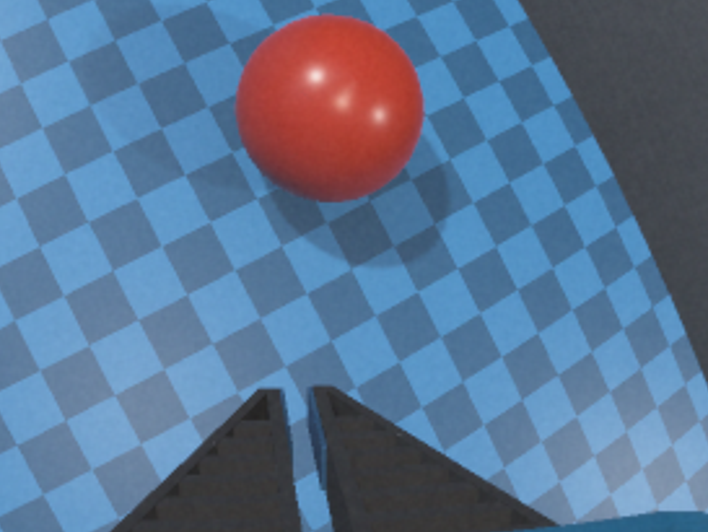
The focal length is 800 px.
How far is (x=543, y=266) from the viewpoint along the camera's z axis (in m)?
0.334

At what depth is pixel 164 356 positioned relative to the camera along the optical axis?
0.282m

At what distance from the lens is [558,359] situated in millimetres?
331

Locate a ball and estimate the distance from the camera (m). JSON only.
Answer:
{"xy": [330, 107], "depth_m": 0.245}

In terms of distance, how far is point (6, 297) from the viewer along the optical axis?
10.50 inches

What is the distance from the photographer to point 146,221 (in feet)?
0.937

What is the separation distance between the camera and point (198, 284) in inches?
11.37
